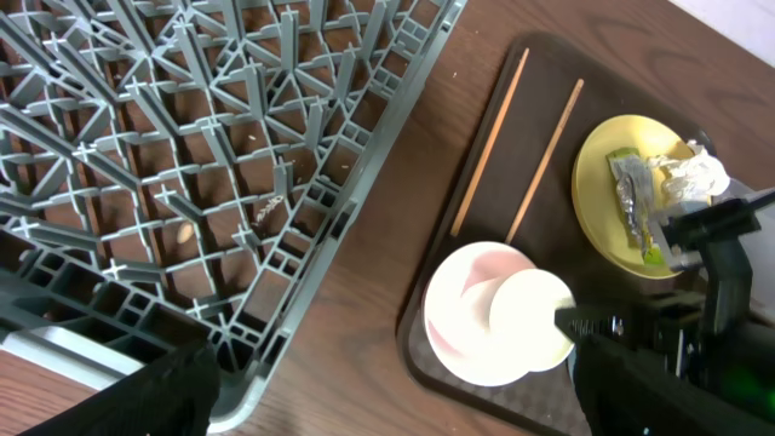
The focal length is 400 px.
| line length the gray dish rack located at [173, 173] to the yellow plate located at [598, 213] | 42 cm |
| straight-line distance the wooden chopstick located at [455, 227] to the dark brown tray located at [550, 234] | 11 cm |
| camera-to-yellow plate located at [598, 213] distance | 43 cm |
